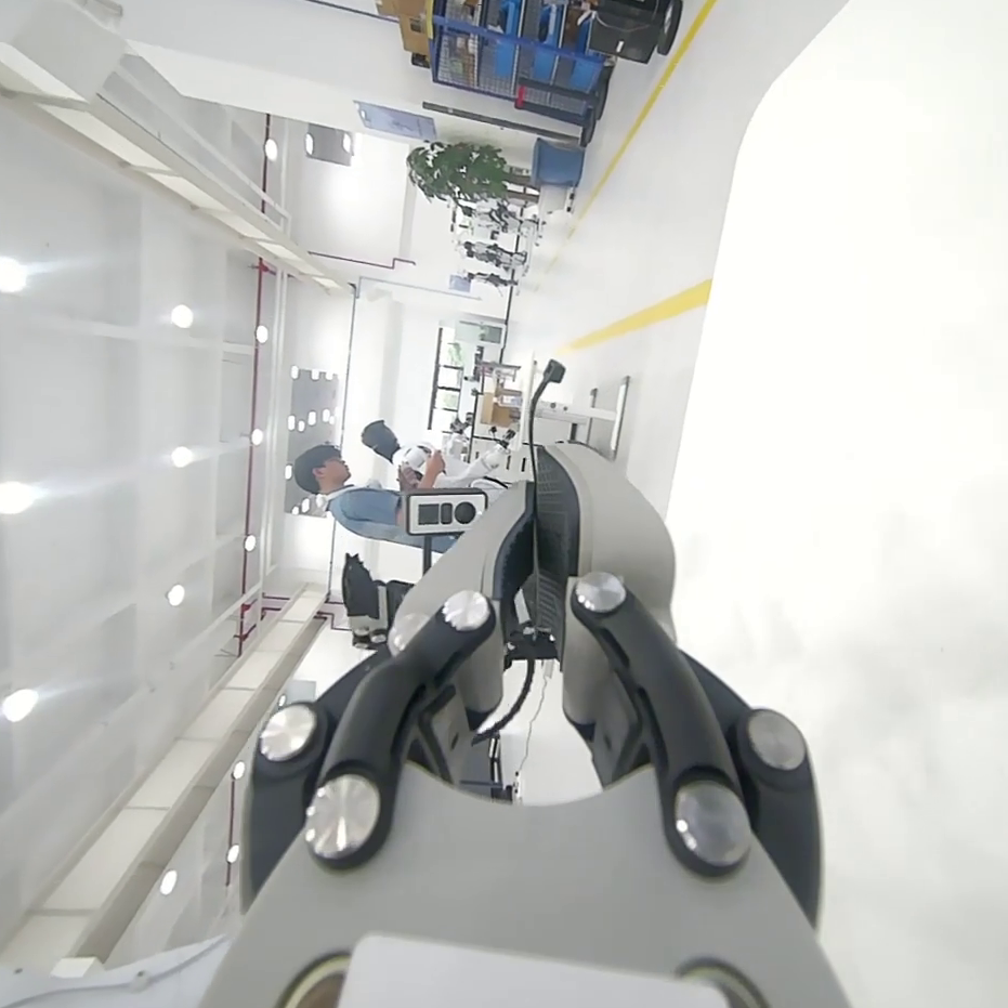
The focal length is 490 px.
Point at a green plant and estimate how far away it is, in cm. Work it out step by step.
Pixel: (459, 173)
Opposite edges: (408, 172), (511, 172)
Size in the image = 511 − 408 = 103 px
Physical size ≈ 109.8 cm
Distance = focal length × physical size / size in the image = 490 × 109.8 / 103 = 522.3 cm
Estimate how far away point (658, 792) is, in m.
0.06
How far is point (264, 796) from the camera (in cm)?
6.3
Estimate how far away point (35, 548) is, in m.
3.85
